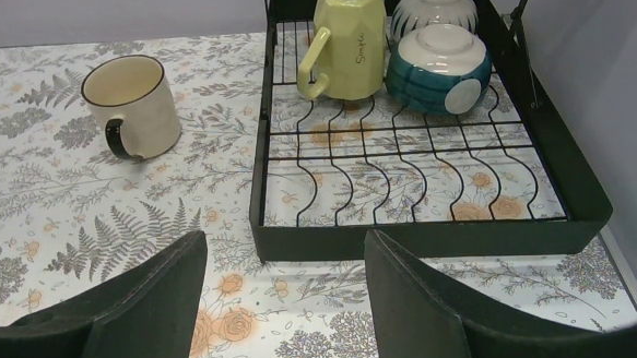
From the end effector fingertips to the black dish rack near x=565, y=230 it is 29cm.
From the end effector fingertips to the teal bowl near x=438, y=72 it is 36cm.
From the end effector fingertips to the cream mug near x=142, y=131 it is 35cm.
